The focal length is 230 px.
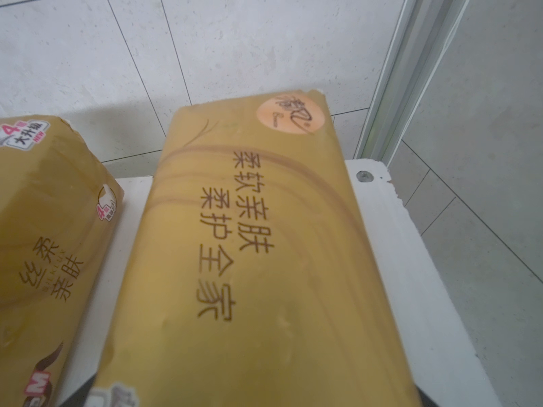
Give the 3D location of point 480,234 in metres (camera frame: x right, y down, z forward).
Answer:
(0.187, 0.027, 0.226)

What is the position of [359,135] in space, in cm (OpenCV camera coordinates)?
(10.9, -7.8, 30.5)

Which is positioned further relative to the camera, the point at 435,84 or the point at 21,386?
the point at 435,84

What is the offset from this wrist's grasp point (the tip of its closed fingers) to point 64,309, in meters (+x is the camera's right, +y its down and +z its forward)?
(-0.102, -0.002, 0.018)

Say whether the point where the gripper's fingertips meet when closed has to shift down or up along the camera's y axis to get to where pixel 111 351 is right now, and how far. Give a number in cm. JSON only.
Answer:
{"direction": "up", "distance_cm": 2.5}

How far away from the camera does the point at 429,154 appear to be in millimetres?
262

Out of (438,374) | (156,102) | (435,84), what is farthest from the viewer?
(435,84)

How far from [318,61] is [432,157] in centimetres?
14.9

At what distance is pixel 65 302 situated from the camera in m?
0.111

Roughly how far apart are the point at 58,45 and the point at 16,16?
0.081 ft

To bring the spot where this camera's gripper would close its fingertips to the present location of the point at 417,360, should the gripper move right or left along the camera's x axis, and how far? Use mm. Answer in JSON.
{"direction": "right", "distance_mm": 81}

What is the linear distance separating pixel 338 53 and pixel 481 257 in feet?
0.726

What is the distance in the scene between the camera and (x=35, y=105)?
0.623ft

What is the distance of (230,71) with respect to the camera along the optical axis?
0.709 feet

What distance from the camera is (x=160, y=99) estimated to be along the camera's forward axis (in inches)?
8.51

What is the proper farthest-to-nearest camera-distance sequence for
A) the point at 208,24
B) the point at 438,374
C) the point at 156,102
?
the point at 156,102 → the point at 208,24 → the point at 438,374

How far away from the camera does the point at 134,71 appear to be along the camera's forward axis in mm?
194

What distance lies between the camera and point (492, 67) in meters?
0.195

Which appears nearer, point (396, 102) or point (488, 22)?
point (488, 22)

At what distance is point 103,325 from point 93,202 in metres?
0.072

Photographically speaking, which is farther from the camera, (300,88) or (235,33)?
(300,88)

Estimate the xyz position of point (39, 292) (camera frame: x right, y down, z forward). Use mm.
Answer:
(-113, 41, 98)

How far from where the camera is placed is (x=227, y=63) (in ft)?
0.690

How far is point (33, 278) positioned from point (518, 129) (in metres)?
0.316

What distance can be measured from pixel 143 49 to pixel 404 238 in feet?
0.789

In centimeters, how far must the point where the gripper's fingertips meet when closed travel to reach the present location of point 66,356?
10.3

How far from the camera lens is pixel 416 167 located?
279 mm
